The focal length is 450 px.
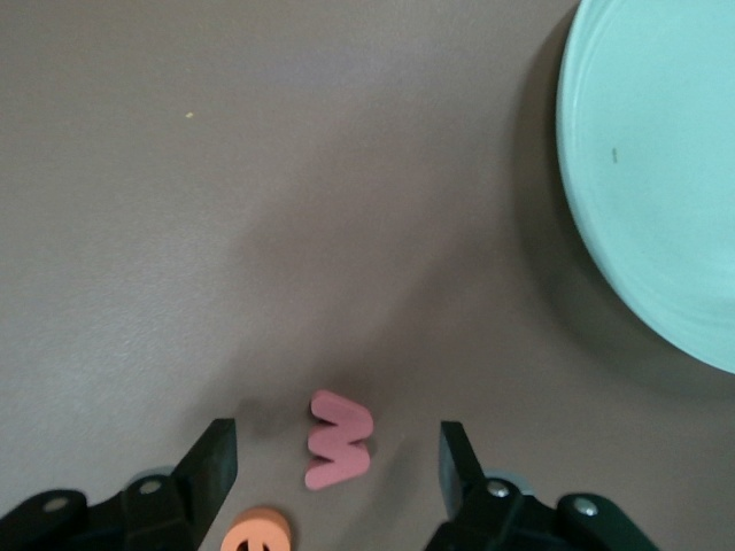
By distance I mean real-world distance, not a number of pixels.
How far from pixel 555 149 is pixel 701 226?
71 mm

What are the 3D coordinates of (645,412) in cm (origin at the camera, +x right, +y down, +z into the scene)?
(11.9, 5.8, 19.0)

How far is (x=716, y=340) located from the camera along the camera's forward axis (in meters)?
0.182

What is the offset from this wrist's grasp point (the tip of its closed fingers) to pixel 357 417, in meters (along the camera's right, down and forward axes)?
(0.006, -0.006, 0.008)

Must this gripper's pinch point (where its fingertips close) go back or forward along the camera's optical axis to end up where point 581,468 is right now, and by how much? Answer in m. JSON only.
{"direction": "forward", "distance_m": 0.023}

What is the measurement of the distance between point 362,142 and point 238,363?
0.319 feet

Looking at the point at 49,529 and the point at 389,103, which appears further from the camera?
the point at 389,103

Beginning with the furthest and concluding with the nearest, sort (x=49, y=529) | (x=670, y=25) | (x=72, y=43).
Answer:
(x=670, y=25), (x=72, y=43), (x=49, y=529)

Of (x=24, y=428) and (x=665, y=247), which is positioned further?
(x=665, y=247)

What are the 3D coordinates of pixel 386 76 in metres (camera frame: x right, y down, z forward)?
(0.006, -0.079, 0.173)

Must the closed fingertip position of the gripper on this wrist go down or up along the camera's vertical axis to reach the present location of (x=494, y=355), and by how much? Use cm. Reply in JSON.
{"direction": "up", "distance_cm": 2.8}

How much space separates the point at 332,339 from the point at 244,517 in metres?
0.075

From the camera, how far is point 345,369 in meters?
0.174

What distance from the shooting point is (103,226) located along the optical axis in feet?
0.530

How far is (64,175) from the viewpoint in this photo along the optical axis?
0.523 ft

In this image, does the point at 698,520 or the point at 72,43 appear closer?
the point at 72,43

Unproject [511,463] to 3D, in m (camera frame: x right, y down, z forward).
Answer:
(0.059, 0.077, 0.183)

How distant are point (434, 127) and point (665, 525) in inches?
7.80

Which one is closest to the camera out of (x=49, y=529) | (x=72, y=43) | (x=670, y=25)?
(x=49, y=529)

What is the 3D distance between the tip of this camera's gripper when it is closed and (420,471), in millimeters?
39

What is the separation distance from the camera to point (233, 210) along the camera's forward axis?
0.549ft

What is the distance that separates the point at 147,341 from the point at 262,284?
0.047m

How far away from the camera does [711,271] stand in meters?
0.187

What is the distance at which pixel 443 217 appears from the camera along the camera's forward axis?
0.177 m

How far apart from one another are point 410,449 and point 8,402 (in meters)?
0.150

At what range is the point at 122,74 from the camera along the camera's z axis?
0.161 metres

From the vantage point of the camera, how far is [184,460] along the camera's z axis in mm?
125
